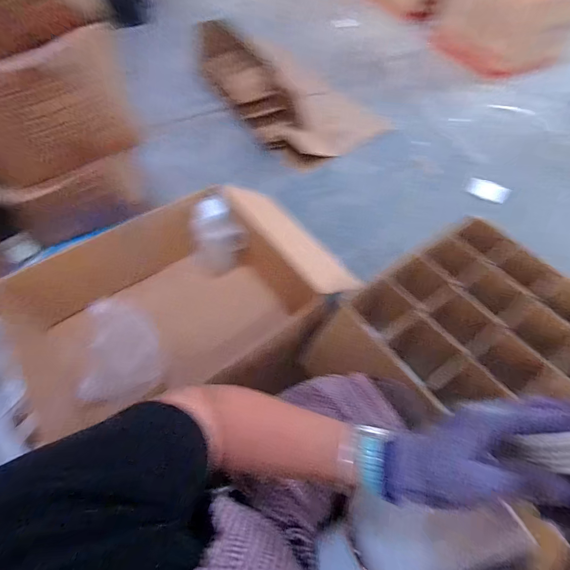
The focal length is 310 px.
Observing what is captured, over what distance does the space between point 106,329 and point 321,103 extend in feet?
4.45

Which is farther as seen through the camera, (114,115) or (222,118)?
(222,118)

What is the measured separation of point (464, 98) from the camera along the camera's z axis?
200.2 centimetres

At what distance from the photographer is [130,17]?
1.74m

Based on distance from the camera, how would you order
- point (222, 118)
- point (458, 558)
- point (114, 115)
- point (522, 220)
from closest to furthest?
1. point (458, 558)
2. point (114, 115)
3. point (222, 118)
4. point (522, 220)

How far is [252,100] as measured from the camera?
1531 mm

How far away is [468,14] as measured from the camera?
1.99 m

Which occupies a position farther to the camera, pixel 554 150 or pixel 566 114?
pixel 566 114

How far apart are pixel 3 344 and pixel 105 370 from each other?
0.796ft

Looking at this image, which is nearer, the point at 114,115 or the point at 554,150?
the point at 114,115

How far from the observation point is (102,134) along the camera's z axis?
102.1 cm

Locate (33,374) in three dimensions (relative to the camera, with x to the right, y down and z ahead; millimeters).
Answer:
(-632, 225, 788)

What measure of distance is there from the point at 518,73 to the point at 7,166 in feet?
8.75

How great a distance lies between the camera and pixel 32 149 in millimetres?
862

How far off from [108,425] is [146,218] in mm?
881

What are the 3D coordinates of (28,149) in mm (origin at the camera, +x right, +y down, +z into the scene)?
(-696, -368, 852)

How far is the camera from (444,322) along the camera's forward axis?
62.1cm

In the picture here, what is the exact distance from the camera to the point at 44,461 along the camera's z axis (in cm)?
21.2

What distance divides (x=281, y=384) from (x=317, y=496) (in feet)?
0.91

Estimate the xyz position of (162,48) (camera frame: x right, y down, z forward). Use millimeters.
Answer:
(-724, -1399, 1852)

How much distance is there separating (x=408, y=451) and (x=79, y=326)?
948 millimetres

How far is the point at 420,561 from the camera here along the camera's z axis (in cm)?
35.2

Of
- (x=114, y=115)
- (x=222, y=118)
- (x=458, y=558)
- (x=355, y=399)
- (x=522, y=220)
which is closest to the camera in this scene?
(x=458, y=558)
